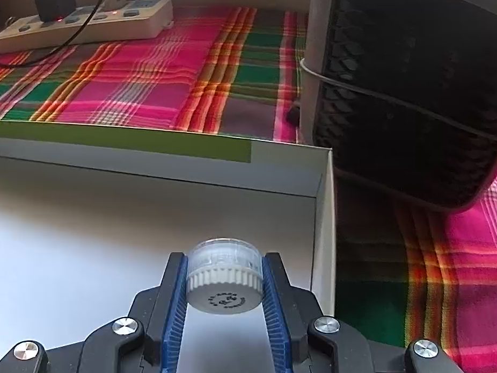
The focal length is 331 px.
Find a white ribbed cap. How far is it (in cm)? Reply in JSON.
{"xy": [223, 283], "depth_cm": 9.9}
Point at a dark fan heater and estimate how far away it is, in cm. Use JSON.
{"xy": [428, 62], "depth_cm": 10.9}
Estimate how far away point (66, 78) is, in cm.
28.4
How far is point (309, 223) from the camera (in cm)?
16.0
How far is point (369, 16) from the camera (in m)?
0.113
